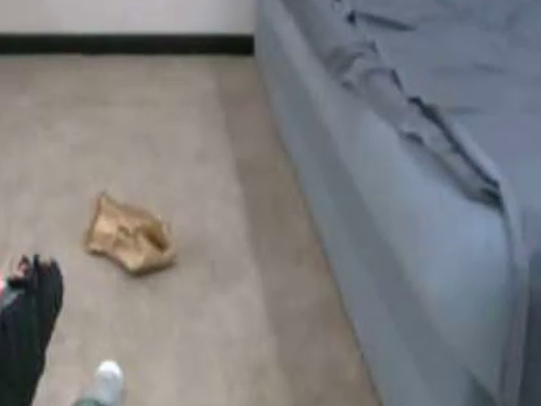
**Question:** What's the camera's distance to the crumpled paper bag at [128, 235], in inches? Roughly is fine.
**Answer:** About 42in from the camera.

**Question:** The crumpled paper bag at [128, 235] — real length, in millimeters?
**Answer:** My estimate is 160mm.

